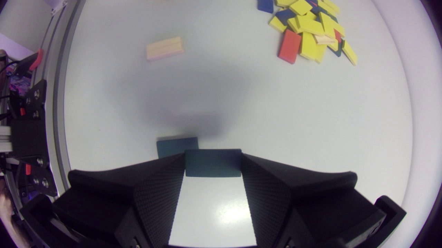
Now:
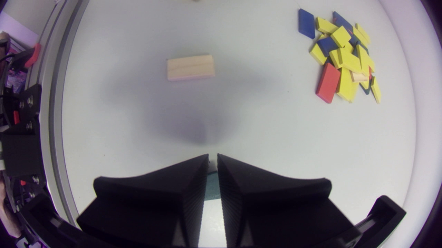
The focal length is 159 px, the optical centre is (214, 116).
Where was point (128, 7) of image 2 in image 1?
[115, 11]
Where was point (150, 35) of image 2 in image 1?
[133, 30]
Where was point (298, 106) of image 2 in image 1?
[260, 68]
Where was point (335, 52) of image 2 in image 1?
[292, 19]
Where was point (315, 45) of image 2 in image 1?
[274, 17]
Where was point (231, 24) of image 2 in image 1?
[197, 12]
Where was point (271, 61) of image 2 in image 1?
[232, 34]
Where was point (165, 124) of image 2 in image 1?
[147, 94]
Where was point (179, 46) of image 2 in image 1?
[155, 34]
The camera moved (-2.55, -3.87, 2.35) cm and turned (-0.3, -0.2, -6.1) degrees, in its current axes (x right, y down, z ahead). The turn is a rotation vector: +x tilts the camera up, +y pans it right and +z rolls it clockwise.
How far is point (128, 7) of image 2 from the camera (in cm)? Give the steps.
In image 1: (115, 11)
Lens distortion: too large to triangulate
Estimated depth ≈ 14.1 cm
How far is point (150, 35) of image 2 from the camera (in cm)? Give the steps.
In image 1: (133, 30)
Lens distortion: too large to triangulate
Estimated depth ≈ 13.9 cm
